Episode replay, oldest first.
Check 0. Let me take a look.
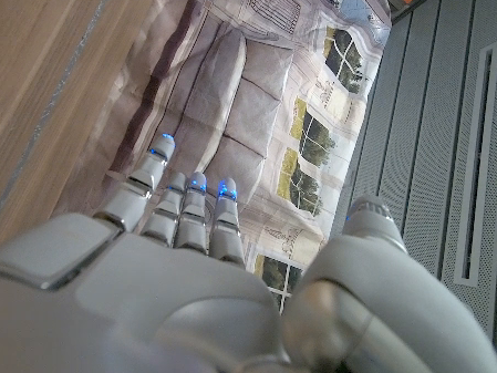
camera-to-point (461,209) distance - 4 ft
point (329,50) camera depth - 3 ft
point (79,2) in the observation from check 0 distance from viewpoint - 1 ft
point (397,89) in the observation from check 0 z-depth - 7 ft
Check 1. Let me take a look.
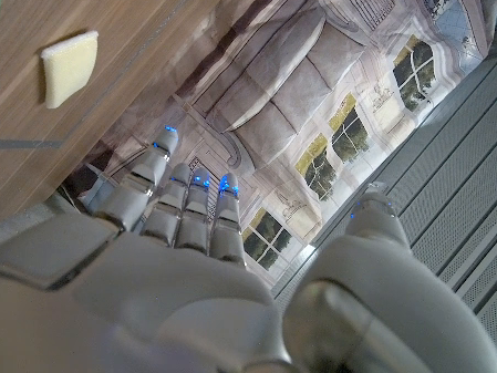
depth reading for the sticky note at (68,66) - 1 ft
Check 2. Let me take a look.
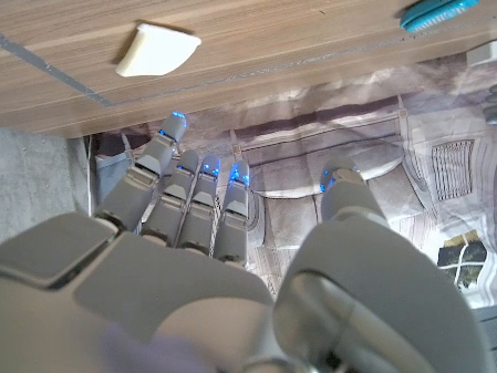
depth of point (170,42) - 1 ft
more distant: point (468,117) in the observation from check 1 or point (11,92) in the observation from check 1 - point (468,117) in the observation from check 1
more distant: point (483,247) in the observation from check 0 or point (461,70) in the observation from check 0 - point (461,70) in the observation from check 0
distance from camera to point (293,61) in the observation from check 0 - 3 ft
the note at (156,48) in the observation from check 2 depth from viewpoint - 1 ft
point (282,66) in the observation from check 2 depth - 2 ft
